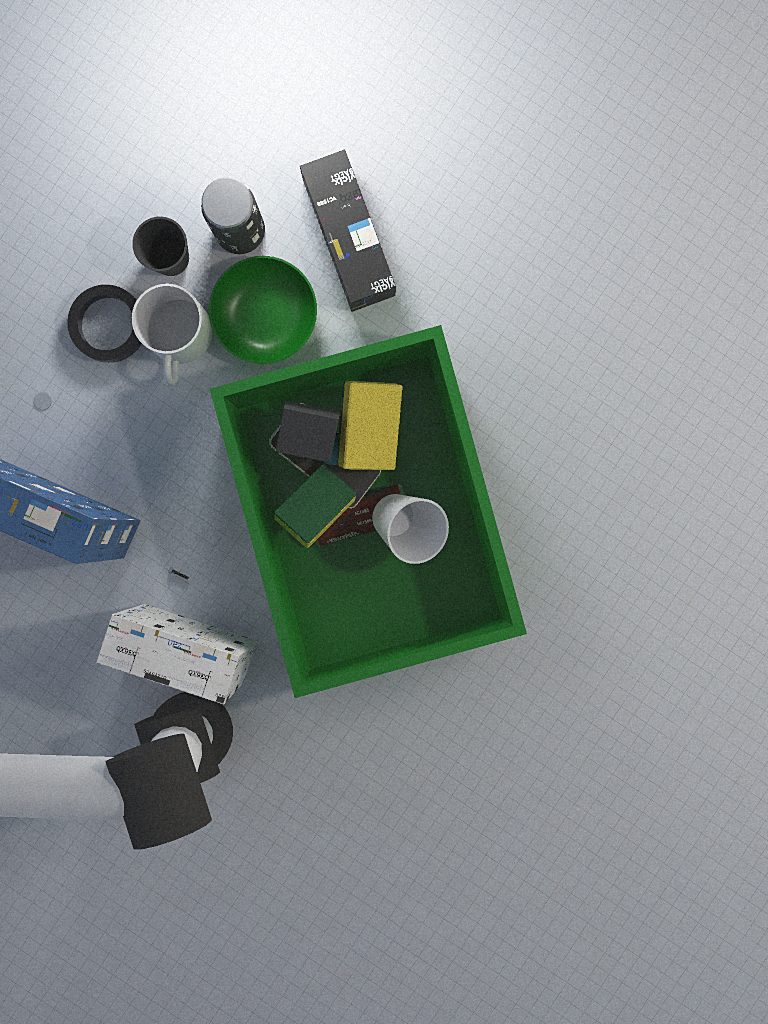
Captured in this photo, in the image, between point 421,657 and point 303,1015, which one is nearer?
point 421,657

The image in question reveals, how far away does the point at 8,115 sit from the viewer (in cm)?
174.9

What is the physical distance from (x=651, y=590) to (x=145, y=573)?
69.8 cm

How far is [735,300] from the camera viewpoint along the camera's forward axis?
1746 mm

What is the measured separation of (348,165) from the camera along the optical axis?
1.680m

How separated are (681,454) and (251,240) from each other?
65.5 centimetres

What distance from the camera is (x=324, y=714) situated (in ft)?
5.706

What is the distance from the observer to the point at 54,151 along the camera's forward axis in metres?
1.749

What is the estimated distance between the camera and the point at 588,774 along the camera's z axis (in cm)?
173.8

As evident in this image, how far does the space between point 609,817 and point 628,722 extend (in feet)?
0.437

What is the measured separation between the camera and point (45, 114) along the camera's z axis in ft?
5.739

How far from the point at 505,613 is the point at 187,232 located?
2.238 feet

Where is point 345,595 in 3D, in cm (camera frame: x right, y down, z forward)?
(-5.3, 11.5, 173.8)

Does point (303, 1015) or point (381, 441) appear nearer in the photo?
point (381, 441)

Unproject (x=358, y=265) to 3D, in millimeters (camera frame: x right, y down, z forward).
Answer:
(-34, -328, 1678)

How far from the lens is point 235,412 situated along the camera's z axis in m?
1.682
